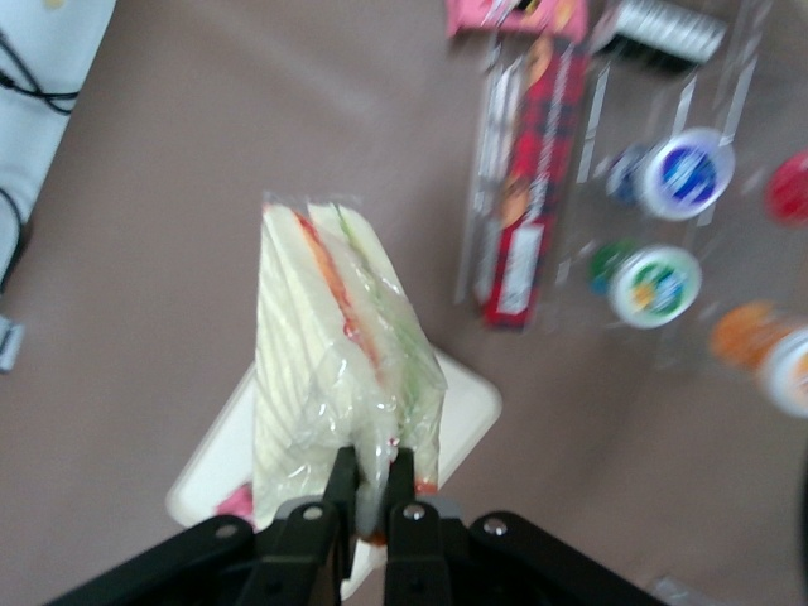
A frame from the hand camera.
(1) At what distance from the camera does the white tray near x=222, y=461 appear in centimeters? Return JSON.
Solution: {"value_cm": 59.3}
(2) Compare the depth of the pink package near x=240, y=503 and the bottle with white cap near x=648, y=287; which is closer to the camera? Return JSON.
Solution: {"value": "bottle with white cap"}
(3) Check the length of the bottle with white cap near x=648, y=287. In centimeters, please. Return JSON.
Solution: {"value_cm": 8.8}
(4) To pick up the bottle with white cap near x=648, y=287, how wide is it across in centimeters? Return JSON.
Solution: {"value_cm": 6.0}
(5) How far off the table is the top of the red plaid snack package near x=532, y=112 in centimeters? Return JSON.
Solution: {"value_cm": 11.1}
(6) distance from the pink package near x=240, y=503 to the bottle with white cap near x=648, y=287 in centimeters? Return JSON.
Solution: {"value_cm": 50.6}
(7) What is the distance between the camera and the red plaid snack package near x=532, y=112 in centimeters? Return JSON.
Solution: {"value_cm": 37.9}
